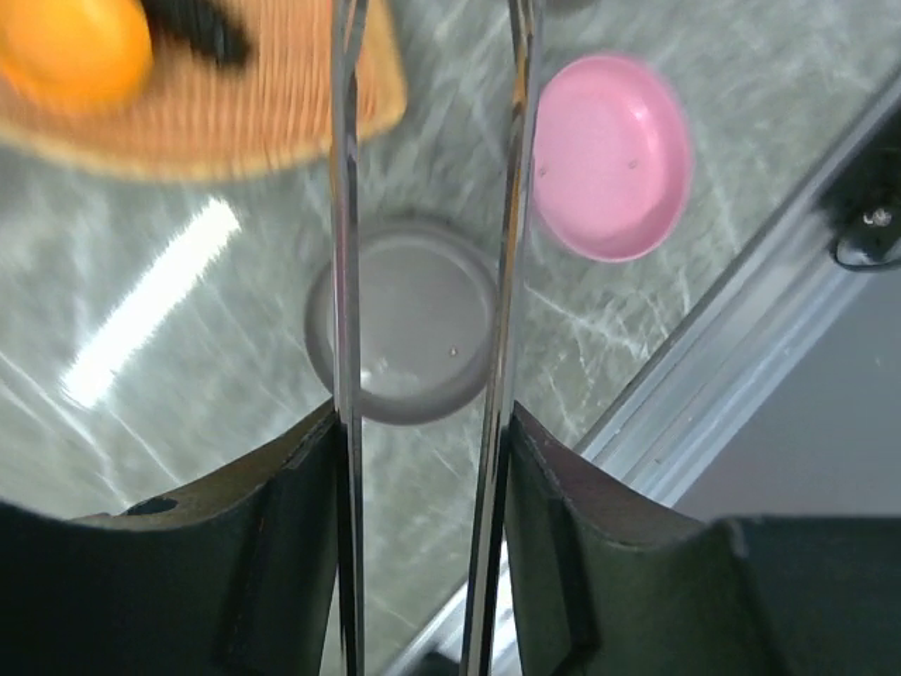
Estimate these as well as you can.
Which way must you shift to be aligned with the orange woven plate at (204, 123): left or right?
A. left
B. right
A
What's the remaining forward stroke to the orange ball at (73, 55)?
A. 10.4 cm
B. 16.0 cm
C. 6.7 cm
B
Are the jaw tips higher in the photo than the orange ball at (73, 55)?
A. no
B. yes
A
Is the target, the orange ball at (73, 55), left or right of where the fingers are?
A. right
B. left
B
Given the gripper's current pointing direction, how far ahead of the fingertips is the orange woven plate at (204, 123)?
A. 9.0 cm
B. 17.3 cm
B
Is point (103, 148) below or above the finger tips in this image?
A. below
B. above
B
